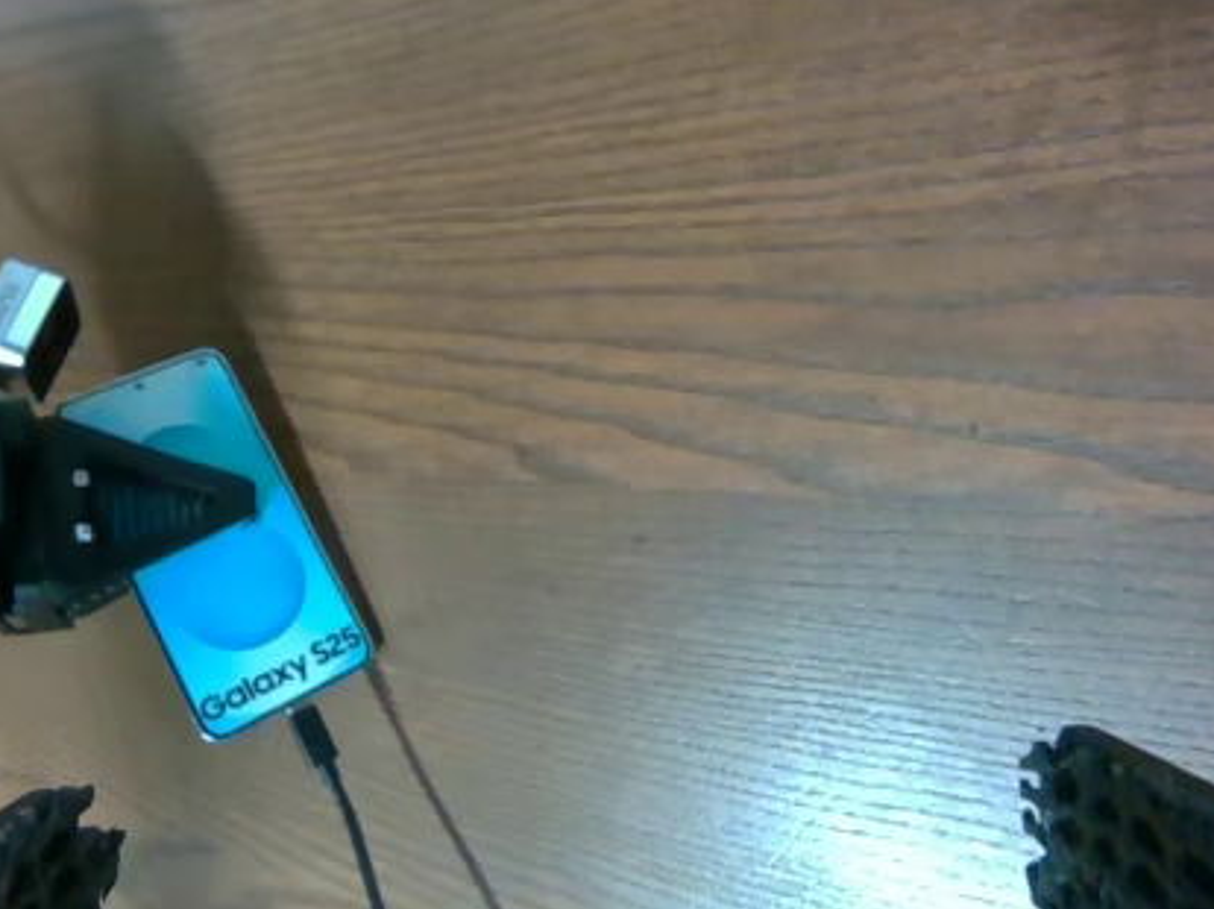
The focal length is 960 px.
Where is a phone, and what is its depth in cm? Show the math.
Position in the image: (253, 614)
Edge pixels: (137, 575), (296, 500)
Size in the image = sqrt((296 - 137)^2 + (575 - 500)^2) = 176 px
Actual size: about 6.5 cm
Depth = focal length * actual size / size in the image = 960 * 6.5 / 176 = 35.5 cm
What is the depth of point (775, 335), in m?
0.277
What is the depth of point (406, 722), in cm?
37.1
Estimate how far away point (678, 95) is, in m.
0.287
